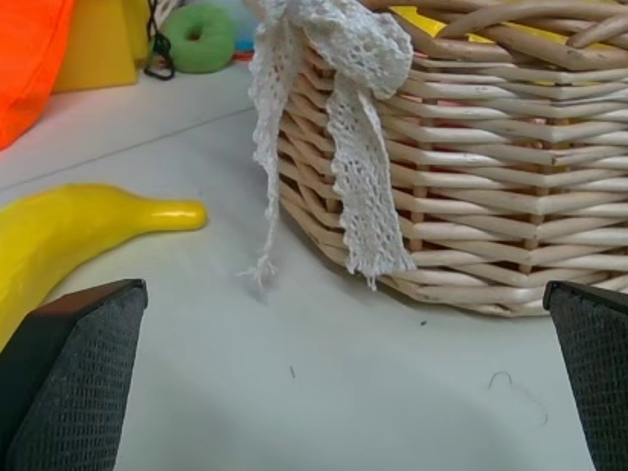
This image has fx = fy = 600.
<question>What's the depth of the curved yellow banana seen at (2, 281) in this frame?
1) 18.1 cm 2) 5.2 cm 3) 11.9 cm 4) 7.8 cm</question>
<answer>1)</answer>
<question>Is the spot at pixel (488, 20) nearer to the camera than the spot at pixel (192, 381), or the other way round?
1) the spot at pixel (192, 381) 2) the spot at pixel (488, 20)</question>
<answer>2)</answer>
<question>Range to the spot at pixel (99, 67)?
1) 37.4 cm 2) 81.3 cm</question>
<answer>1)</answer>
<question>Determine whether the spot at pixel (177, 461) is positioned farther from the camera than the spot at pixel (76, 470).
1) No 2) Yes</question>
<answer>2)</answer>
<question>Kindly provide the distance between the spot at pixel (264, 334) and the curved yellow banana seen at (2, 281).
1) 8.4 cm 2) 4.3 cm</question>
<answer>1)</answer>
